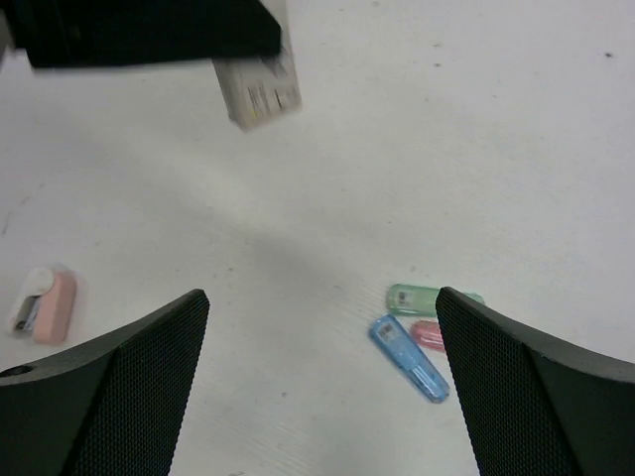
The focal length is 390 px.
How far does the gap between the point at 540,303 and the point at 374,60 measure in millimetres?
302

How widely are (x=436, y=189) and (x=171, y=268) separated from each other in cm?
26.6

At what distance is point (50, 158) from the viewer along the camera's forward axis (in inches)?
15.82

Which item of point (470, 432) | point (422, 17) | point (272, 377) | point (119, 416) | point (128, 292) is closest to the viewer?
point (119, 416)

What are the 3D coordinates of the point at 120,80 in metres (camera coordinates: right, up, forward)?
(-0.227, 0.181, 0.427)

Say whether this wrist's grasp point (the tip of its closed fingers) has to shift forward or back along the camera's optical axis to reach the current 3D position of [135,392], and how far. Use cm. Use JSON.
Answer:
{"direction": "back", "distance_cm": 5.6}

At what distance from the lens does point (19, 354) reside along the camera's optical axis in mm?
346

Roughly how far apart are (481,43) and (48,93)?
1.587 feet

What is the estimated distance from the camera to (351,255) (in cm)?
36.7

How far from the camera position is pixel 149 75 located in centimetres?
42.8

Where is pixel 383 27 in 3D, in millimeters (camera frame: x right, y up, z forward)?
(66, 247, 441)

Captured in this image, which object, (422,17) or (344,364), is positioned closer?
(344,364)

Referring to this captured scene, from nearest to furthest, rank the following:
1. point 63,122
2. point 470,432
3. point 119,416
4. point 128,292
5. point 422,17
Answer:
point 119,416 < point 470,432 < point 128,292 < point 63,122 < point 422,17

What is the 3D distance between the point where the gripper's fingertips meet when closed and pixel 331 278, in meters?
0.213

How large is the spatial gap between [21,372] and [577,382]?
0.341ft

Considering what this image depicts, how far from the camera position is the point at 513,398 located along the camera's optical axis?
9.0cm

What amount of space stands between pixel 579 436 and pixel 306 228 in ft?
1.047

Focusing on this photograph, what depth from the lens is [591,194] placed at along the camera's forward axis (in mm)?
380

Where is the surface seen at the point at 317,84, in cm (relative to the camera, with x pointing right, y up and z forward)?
(-0.8, 17.3, 42.1)

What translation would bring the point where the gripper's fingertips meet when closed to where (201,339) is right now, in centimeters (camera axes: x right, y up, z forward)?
(-4.4, -1.7, -0.6)

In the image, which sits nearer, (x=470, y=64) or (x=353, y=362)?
(x=353, y=362)

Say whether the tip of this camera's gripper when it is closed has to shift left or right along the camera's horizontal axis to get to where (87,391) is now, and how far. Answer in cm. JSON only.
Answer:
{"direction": "left", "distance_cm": 4.5}

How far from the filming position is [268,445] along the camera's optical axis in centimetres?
32.3

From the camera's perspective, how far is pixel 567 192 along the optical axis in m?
0.381

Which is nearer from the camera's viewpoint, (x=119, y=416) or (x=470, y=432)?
(x=119, y=416)

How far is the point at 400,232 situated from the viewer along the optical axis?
1.223ft

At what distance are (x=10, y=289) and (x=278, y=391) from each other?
0.272m
